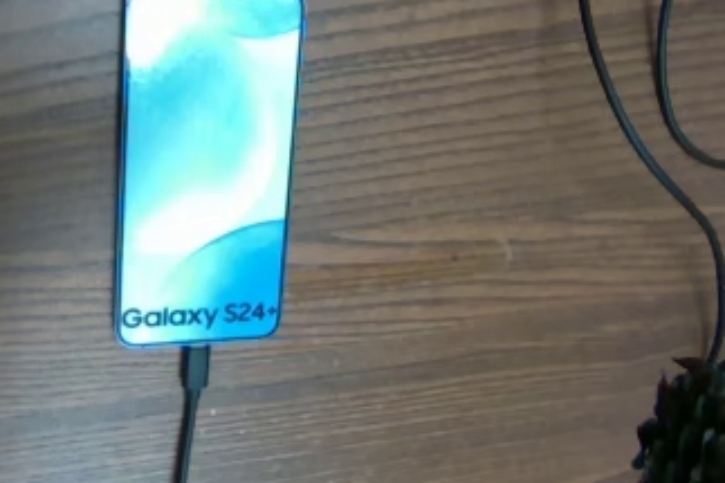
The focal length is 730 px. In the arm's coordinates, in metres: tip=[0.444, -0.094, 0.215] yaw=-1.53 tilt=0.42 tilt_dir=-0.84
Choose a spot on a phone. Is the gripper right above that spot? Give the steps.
Phone: pixel (209, 30)
Spot straight below the gripper: (82, 149)
Offset right in the picture ≈ 0.051 m
Offset up in the picture ≈ 0.048 m
Picture right, in the arm's axes = (cos(yaw), sin(yaw)) = (cos(-1.53), sin(-1.53)) = (0.041, -0.999)
Picture up, in the arm's axes = (-sin(yaw), cos(yaw)) = (0.999, 0.041)
Move = offset right × picture right + offset up × picture up = 0.051 × (0.041, -0.999) + 0.048 × (0.999, 0.041) = (0.050, -0.049) m
Target = tip + move = (0.444, -0.094) + (0.050, -0.049) = (0.494, -0.143) m
Length of the move = √(0.050² + (-0.049)²) = 0.070 m
Lined up (within 0.02 m)? 0.070 ≥ 0.02, so no
